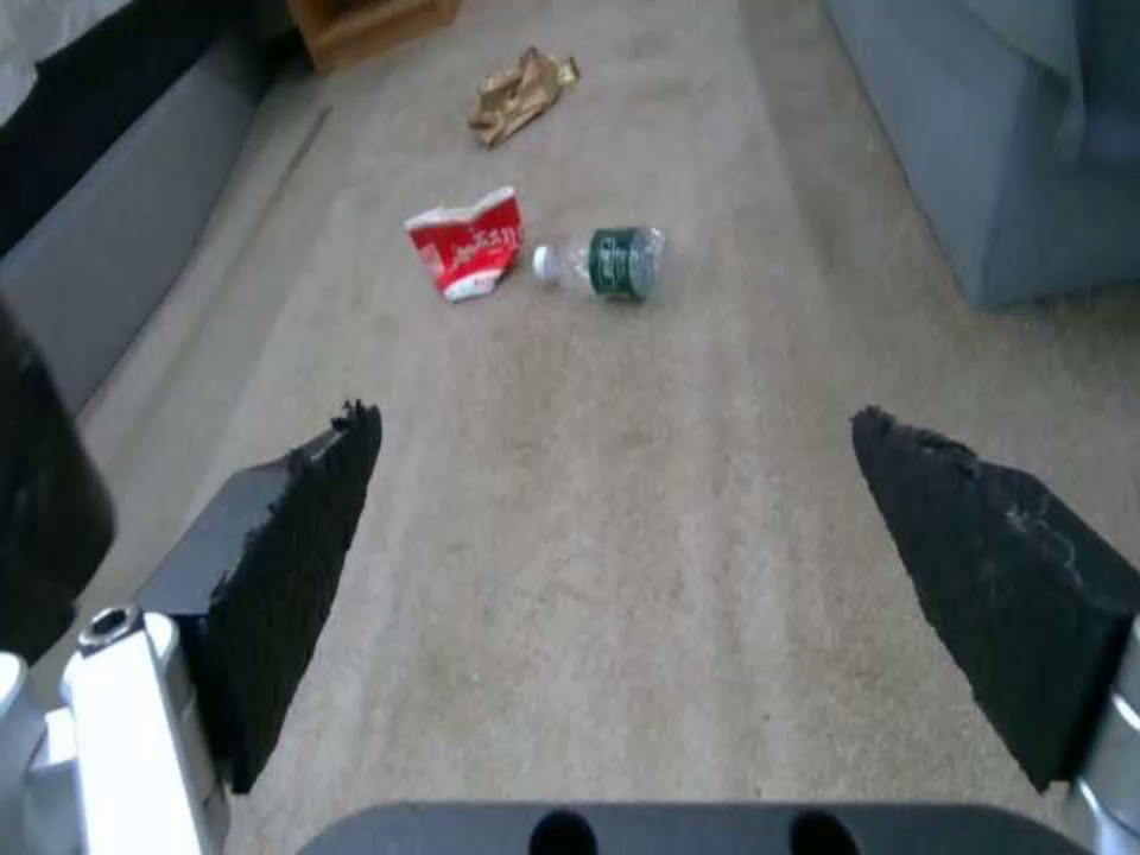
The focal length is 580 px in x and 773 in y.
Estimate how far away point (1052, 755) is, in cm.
7.8
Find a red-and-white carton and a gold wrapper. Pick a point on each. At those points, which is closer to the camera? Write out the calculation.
Red-and-white carton: at (466, 242), depth ≈ 77.3 cm
Gold wrapper: at (520, 93), depth ≈ 101.1 cm
Compare the depths: 77.3 < 101.1
Closer: red-and-white carton
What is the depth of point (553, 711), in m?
0.442
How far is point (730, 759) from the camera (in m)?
0.388
